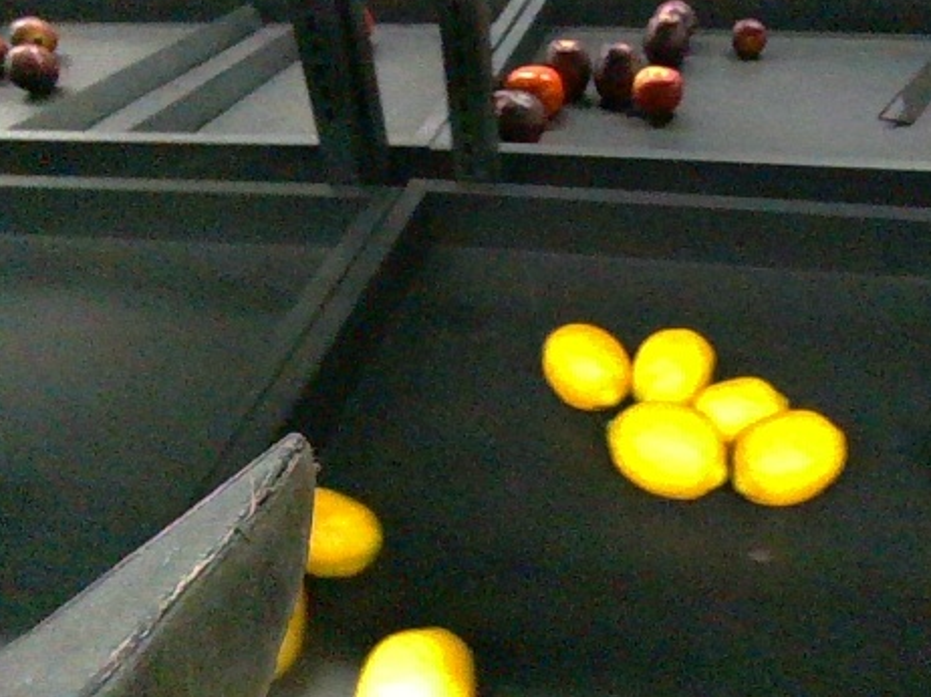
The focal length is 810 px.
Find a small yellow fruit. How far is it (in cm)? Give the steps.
Position in the image: (668, 450)
Opposite edges: (609, 451), (724, 451)
Apparent size = 724 - 609 = 115 px
True size ≈ 8.6 cm
Distance = focal length · true size / apparent size = 810 · 8.6 / 115 = 60.6 cm
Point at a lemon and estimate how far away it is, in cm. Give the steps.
Position in the image: (583, 359)
Opposite edges: (543, 366), (629, 366)
Apparent size = 629 - 543 = 86 px
True size ≈ 7.5 cm
Distance = focal length · true size / apparent size = 810 · 7.5 / 86 = 70.6 cm
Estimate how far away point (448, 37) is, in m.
0.839
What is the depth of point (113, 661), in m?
0.064
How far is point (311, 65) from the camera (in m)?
0.837
